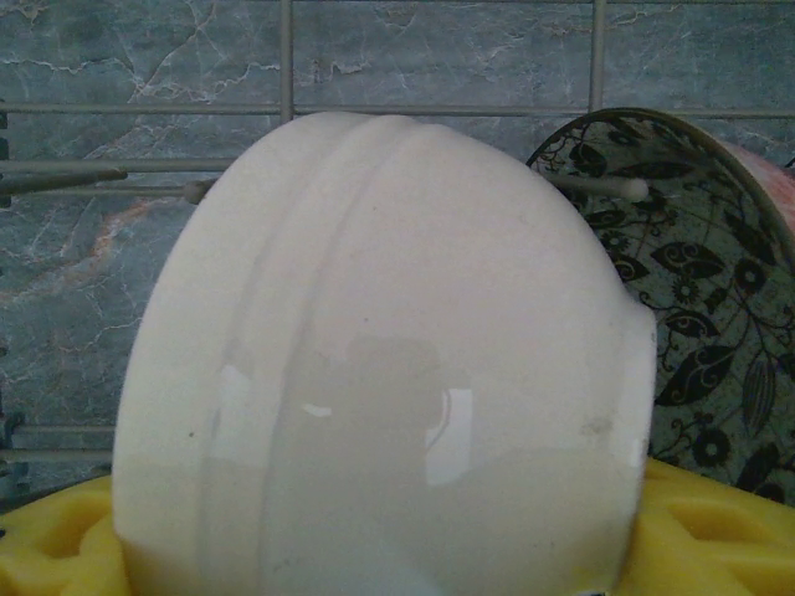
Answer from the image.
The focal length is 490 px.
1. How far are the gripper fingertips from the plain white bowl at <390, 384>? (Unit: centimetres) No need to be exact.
Looks like 4 cm.
